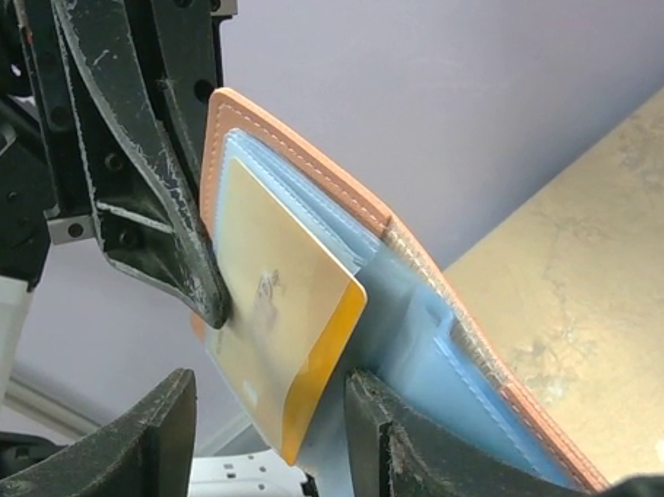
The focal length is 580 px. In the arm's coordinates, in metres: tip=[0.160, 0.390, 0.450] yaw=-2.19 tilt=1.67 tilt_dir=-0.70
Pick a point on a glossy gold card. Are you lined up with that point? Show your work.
Glossy gold card: pixel (298, 302)
Spot straight below the gripper: (302, 403)
Offset right in the picture ≈ 0.017 m
Offset up in the picture ≈ 0.009 m
Picture right, in the arm's axes = (cos(yaw), sin(yaw)) = (cos(-2.19), sin(-2.19)) = (-0.580, -0.814)
Picture up, in the arm's axes = (-sin(yaw), cos(yaw)) = (0.814, -0.580)
Move = offset right × picture right + offset up × picture up = 0.017 × (-0.580, -0.814) + 0.009 × (0.814, -0.580) = (-0.003, -0.019) m
Goal = tip + move = (0.160, 0.390) + (-0.003, -0.019) = (0.157, 0.371) m
Length of the move = √((-0.003)² + (-0.019)²) = 0.019 m
Lined up (within 0.02 m)? 0.019 < 0.02, so yes
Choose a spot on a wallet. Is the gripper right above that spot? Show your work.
Wallet: pixel (418, 338)
Spot straight below the gripper: (302, 403)
Offset right in the picture ≈ 0.043 m
Offset up in the picture ≈ -0.016 m (measured parallel to the ground, though from here the point appears above the landing spot)
Picture right, in the arm's axes = (cos(yaw), sin(yaw)) = (cos(-2.19), sin(-2.19)) = (-0.580, -0.814)
Picture up, in the arm's axes = (-sin(yaw), cos(yaw)) = (0.814, -0.580)
Move = offset right × picture right + offset up × picture up = 0.043 × (-0.580, -0.814) + (-0.016) × (0.814, -0.580) = (-0.038, -0.026) m
Goal = tip + move = (0.160, 0.390) + (-0.038, -0.026) = (0.122, 0.364) m
Length of the move = √((-0.038)² + (-0.026)²) = 0.046 m
Lined up (within 0.02 m)? 0.046 ≥ 0.02, so no
